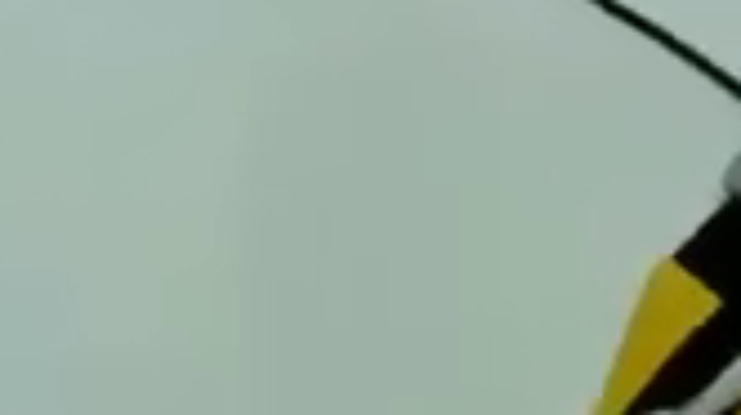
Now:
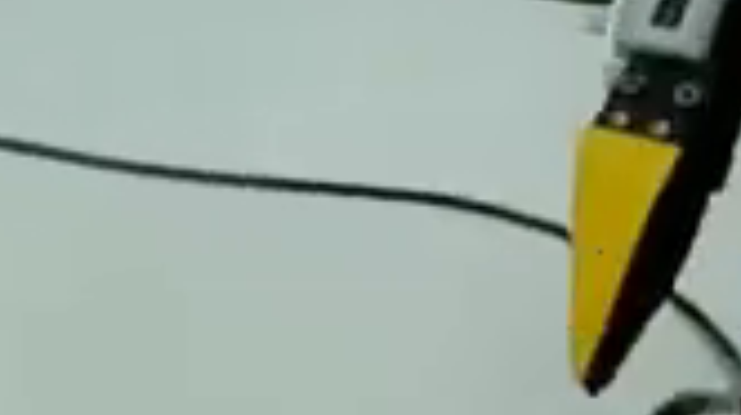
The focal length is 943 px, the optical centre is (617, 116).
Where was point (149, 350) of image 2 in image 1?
[665, 116]
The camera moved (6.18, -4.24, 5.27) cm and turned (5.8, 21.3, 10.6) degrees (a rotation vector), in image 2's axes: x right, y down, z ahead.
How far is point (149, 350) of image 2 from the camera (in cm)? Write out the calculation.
Same point in image 1: (665, 116)
Lens distortion: too large to triangulate
Depth by eye ~ 33.6 cm
